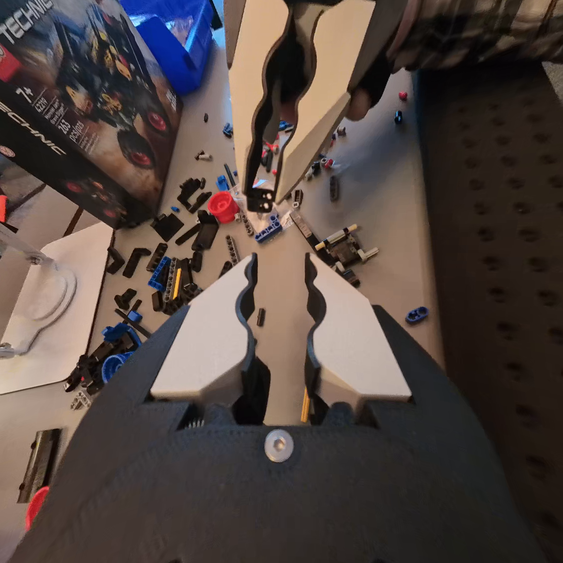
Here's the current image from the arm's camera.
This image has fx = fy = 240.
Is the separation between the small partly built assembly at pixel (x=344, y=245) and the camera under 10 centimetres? no
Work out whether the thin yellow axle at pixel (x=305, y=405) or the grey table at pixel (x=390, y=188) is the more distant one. the grey table
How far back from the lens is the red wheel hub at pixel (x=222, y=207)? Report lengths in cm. 27.2 centimetres
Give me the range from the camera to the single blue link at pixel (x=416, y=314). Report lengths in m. 0.171 metres
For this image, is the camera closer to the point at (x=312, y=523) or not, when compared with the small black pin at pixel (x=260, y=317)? yes
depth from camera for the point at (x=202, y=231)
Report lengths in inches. 11.1 inches
